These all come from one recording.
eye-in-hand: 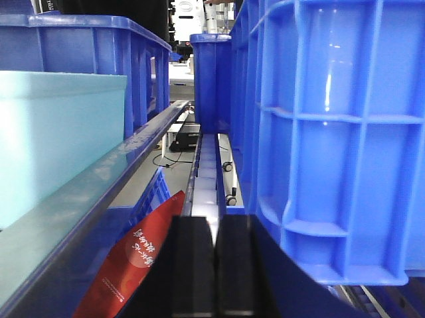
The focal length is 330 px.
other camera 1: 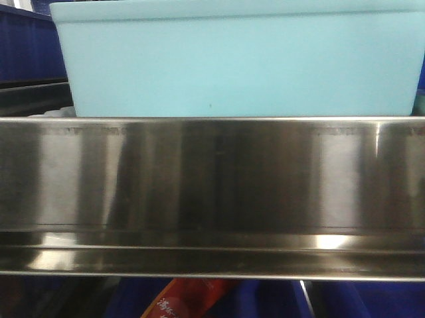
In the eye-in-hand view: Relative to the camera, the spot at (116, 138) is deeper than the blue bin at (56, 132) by 14.6 cm.
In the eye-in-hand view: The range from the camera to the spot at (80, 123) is 30.3 cm.
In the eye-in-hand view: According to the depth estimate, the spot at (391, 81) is 16.4 cm from the camera.
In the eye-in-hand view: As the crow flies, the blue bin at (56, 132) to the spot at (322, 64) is 20.2 cm.
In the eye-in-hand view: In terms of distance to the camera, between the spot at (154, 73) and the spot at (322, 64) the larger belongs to the spot at (154, 73).
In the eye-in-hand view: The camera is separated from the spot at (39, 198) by 24.2 cm.
